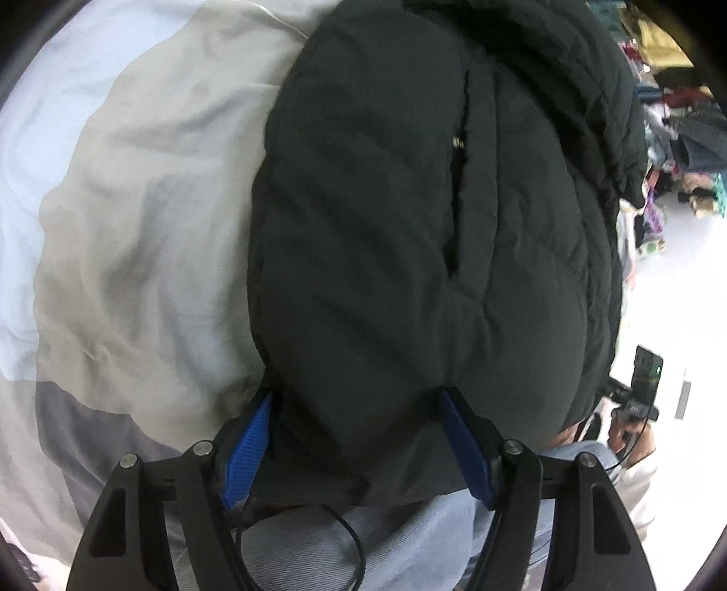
Question: How far away does the point at (319, 88) sit from the point where this was shot?
Answer: I'd say 9.0cm.

Question: How far away does the point at (506, 378) sit from the point where this was shot?
Answer: I'd say 13.8cm.

Question: How far away does the point at (274, 476) sit from the point where this was shot?
Answer: I'd say 10.4cm.

Question: How far away does the point at (144, 187) sit from the point where this was shot?
Answer: I'd say 8.8cm.

Question: How far away does the point at (133, 283) sit from the point where this was shot?
Answer: I'd say 9.3cm.

Question: How far away does the point at (421, 195) sit from the point where this was shot?
Answer: I'd say 11.1cm.

